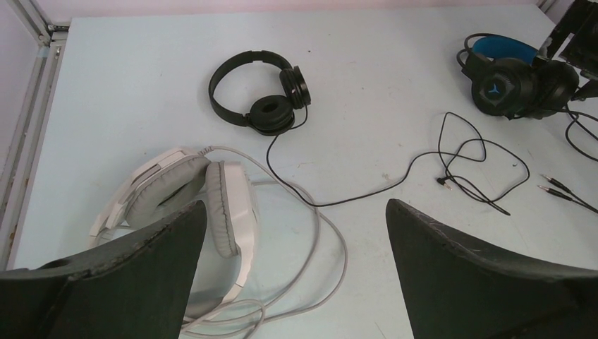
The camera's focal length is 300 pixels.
(1) Give me the range from the camera to the point at (x=516, y=182).
Solution: 19.7 in.
(2) Which is the more faraway one, the point at (x=433, y=238) or the point at (x=86, y=185)?
Solution: The point at (x=86, y=185).
(3) Please tell me the depth of the point at (x=548, y=145) as seen from the camera.
Solution: 21.6 in.
(4) The point at (x=460, y=147) is less than 14 in from camera, true?
Solution: No.
(5) For this image, is the point at (x=120, y=167) less than 40 in away from the camera?
Solution: Yes.
(6) Estimate how far the point at (x=516, y=182) lies from the point at (x=460, y=147) in the physical scene.
Solution: 4.1 in.
(7) how far away is the point at (x=332, y=265) from the camera in this shot
Solution: 15.7 in.
